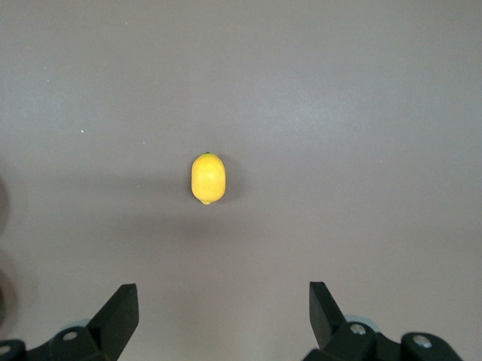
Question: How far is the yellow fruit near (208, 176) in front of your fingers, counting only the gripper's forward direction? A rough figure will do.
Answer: About 33 cm, forward only.

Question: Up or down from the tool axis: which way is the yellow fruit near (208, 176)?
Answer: Shift up.

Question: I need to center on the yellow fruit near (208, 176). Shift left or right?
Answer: Left, I think.

